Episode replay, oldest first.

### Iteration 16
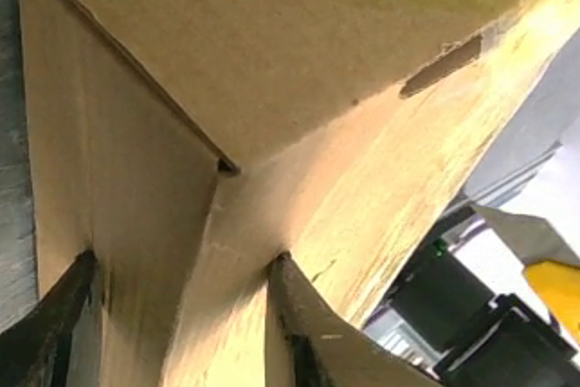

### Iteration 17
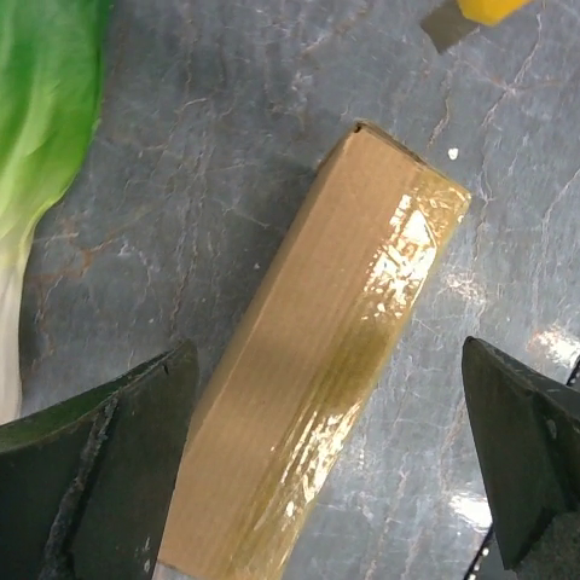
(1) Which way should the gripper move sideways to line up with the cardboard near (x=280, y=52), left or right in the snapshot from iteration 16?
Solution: right
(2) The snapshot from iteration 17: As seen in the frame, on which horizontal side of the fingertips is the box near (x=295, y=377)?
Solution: left
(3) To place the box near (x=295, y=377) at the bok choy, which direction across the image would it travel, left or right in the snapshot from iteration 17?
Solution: left
